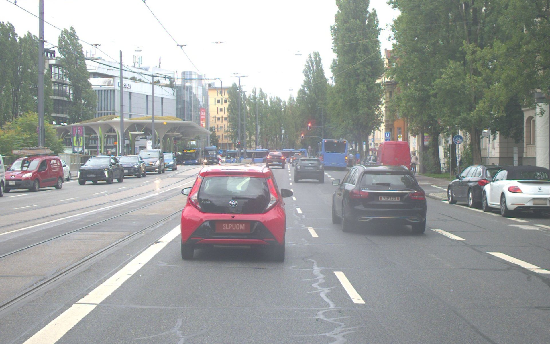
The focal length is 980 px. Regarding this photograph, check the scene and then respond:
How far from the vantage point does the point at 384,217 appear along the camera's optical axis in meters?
19.8

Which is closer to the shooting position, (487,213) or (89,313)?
(89,313)

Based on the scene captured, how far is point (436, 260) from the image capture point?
15.7 metres

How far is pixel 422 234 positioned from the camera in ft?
69.0

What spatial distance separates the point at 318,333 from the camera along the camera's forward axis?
882 cm

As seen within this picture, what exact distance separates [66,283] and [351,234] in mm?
9860

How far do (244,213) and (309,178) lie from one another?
147 ft

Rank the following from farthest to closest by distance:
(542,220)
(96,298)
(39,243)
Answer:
(542,220) → (39,243) → (96,298)

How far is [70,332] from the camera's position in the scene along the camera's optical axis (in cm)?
865

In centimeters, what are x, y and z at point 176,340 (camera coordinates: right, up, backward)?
(-83, -146, -841)

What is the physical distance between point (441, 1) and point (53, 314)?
53595 millimetres

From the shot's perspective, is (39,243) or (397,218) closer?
(39,243)

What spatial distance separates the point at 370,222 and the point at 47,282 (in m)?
9.07

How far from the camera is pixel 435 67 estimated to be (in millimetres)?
62950

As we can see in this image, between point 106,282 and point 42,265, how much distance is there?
2371mm

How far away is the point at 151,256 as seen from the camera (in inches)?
607

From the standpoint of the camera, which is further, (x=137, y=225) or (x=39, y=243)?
(x=137, y=225)

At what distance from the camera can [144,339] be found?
27.3 ft

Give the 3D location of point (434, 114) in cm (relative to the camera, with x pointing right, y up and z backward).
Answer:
(1037, 344, -6305)

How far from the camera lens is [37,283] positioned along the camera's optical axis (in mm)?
12082

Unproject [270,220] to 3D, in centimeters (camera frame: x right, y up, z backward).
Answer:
(-4, -75, -1438)

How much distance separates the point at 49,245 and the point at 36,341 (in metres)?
9.53

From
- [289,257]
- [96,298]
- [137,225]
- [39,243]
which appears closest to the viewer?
[96,298]
